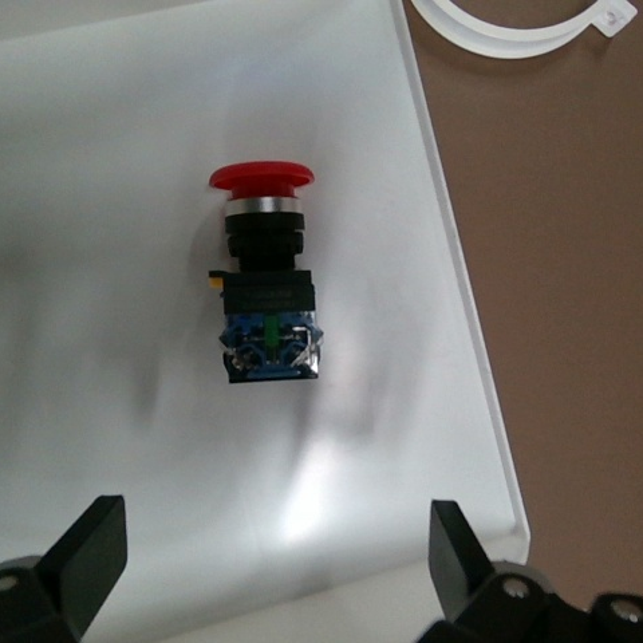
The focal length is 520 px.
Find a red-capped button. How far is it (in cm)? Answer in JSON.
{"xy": [252, 180], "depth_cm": 18.7}
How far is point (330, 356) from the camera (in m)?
0.21
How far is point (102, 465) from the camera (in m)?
0.21
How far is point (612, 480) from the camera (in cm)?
36.1
